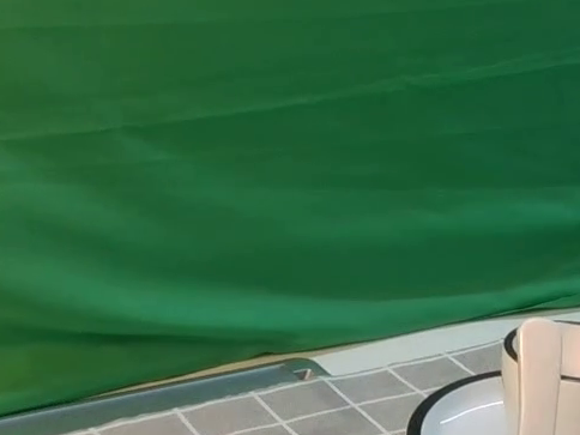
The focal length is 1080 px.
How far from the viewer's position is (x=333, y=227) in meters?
0.719

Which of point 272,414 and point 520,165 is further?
point 520,165

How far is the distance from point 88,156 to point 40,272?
0.231ft

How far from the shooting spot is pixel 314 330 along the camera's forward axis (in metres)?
0.722

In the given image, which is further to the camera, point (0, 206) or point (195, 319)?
point (195, 319)

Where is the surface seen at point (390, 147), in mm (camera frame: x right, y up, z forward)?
(66, 47, 722)

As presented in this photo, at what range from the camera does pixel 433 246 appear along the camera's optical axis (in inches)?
29.84

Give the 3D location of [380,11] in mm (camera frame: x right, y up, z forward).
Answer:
(57, 130, 691)

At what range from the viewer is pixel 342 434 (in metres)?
0.623

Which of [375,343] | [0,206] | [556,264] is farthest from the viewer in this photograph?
[556,264]

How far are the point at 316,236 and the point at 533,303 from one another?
0.196m

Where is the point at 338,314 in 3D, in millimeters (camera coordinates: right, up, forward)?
(32, -65, 733)

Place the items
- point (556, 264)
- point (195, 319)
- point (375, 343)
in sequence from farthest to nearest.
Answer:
1. point (556, 264)
2. point (375, 343)
3. point (195, 319)

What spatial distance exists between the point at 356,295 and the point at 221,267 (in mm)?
103

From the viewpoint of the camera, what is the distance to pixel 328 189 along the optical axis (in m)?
0.711

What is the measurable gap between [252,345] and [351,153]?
14.0cm

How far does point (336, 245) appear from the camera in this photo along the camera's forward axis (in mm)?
723

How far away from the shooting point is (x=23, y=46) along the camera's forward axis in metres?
0.612

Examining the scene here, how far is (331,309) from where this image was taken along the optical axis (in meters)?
0.731

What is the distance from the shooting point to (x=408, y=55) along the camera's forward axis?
0.708 m

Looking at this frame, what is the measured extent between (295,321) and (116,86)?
189 millimetres

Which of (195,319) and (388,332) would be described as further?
(388,332)

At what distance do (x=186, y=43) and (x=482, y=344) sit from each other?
0.935ft
